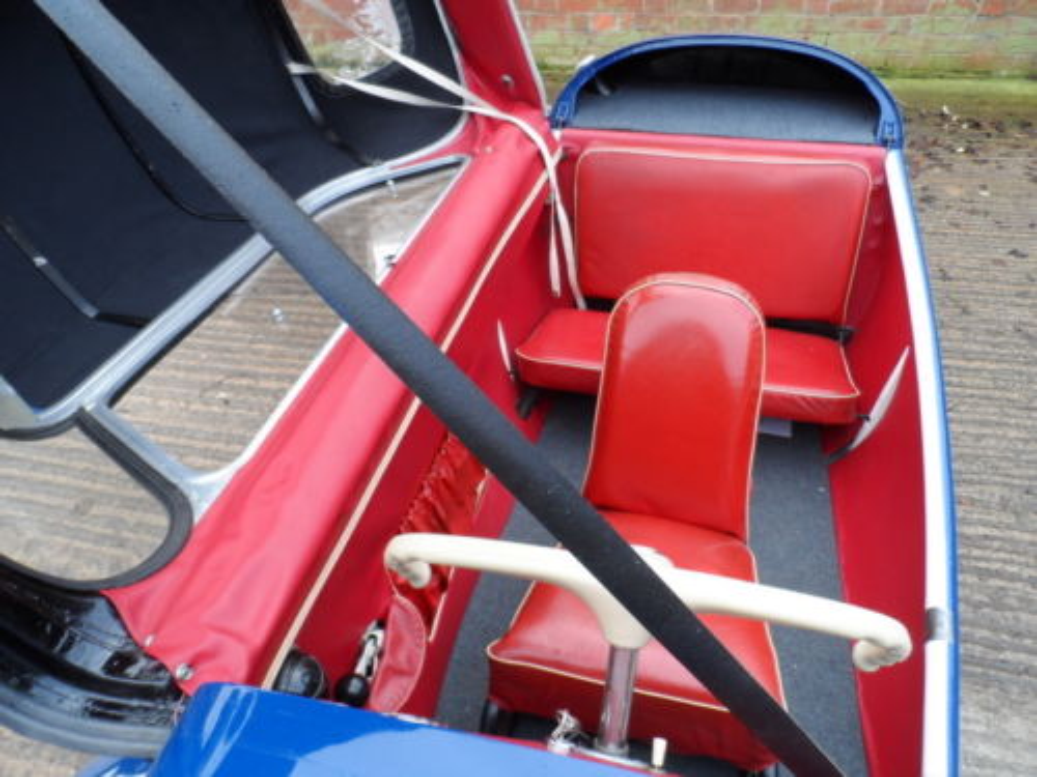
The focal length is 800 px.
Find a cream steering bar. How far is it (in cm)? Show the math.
Location: (685, 583)
Edge pixels: (386, 550), (909, 637)
Apparent span = √((909 − 386)² + (637 − 550)²) = 530 px
True span ≈ 46.6 cm
Distance from the camera = focal length × true span / apparent span = 800 × 46.6 / 530 = 70.3 cm
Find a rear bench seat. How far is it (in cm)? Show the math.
Location: (724, 241)
Edge pixels: (579, 249), (853, 270)
Apparent span = √((853 − 579)² + (270 − 249)²) = 275 px
True span ≈ 50.2 cm
Distance from the camera = focal length × true span / apparent span = 800 × 50.2 / 275 = 146.0 cm
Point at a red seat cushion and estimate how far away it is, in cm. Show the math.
Location: (787, 367)
Edge pixels: (521, 347), (857, 388)
Apparent span = √((857 − 521)² + (388 − 347)²) = 338 px
True span ≈ 60.7 cm
Distance from the camera = focal length × true span / apparent span = 800 × 60.7 / 338 = 143.7 cm
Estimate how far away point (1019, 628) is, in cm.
129.2
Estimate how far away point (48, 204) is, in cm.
111.5
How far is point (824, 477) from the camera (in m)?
1.477
